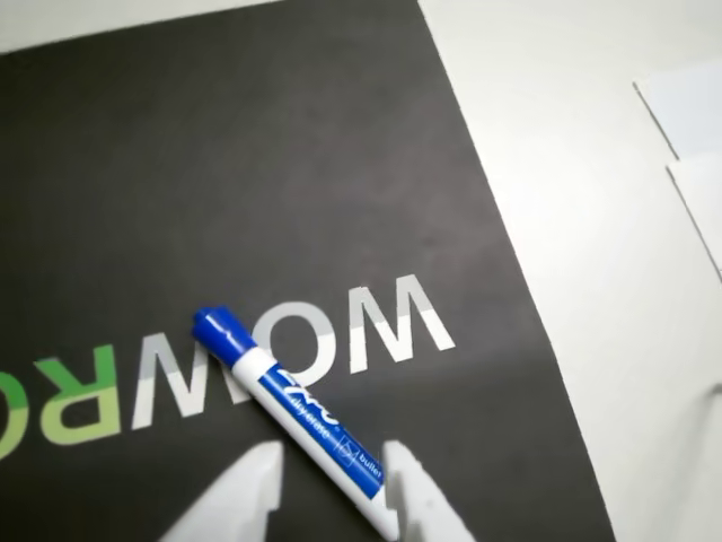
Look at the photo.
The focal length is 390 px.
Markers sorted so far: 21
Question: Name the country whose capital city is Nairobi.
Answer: Kenya

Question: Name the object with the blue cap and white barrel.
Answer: It is a dry erase marker.

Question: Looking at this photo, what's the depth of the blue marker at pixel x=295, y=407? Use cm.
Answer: 15.4

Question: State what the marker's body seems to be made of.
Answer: Plastic

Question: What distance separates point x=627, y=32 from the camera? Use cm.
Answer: 22.7

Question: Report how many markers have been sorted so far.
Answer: 21 markers

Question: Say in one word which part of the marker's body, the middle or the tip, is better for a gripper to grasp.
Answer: Middle

